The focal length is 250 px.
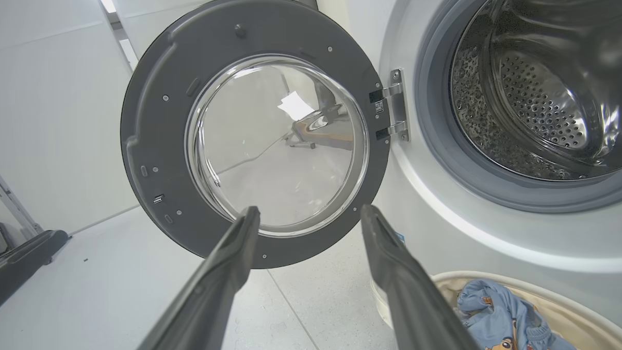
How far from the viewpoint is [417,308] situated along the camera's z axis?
6.5 centimetres

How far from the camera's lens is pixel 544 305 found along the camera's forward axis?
0.372 metres

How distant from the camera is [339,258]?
2.952 ft

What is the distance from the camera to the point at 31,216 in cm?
165.1

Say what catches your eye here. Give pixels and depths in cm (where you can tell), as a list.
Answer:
- washing machine door [163,161]: 37.9 cm
- blue animal-print clothes [498,311]: 35.3 cm
- cream basket [589,314]

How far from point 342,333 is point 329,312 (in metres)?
0.079

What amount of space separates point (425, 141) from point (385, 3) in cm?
26.2

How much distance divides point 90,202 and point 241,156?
2042 millimetres

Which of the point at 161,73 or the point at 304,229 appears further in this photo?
the point at 304,229

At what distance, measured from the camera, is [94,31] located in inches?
61.04

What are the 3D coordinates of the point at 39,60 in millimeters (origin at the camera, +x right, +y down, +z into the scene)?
(-1658, -700, 1459)

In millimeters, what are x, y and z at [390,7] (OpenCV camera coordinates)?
(133, -281, 423)

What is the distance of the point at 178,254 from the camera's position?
1290 millimetres

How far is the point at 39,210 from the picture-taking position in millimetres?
1670

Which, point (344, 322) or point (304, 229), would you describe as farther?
point (344, 322)

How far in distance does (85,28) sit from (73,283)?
1.530m

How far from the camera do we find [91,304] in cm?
110.5

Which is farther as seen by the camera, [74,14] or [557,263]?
[74,14]
